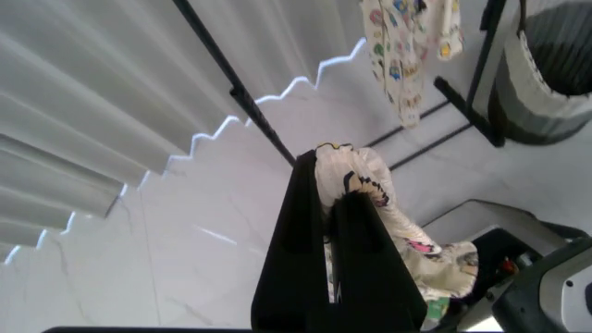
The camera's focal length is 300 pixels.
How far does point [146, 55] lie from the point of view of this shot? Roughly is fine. approx. 4 ft
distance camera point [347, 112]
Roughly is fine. approx. 5 ft
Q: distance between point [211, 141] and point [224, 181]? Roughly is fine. approx. 1 ft
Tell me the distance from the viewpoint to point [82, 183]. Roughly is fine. approx. 5 ft
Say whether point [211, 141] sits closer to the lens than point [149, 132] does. no
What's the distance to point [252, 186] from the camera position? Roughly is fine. approx. 5 ft
